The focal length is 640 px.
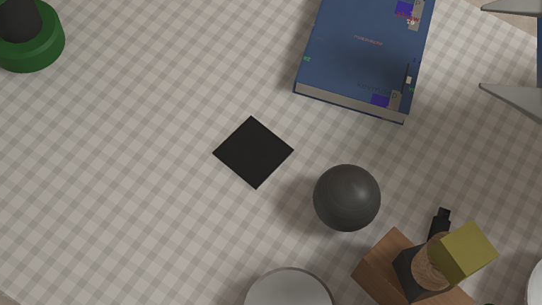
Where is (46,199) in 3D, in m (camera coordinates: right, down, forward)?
(-0.225, 0.047, 0.638)

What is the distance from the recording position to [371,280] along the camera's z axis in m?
0.589

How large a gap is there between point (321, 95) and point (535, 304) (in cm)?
30.4

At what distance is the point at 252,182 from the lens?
65.8 centimetres

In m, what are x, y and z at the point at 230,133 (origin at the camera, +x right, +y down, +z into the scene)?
(-0.044, -0.021, 0.685)

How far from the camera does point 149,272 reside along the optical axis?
0.612m

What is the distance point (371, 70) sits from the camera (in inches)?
27.75

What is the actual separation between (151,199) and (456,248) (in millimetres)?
317

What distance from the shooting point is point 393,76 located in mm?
704

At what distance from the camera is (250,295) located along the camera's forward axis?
57.5 cm

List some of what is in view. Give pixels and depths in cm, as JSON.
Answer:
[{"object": "ball", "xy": [347, 197], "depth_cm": 59.2}, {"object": "block", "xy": [463, 252], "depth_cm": 45.6}]

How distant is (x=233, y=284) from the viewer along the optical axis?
61.3 centimetres

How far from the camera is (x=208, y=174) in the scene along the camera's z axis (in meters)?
0.662

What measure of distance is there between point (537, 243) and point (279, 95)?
313 millimetres

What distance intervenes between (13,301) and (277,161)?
0.947ft
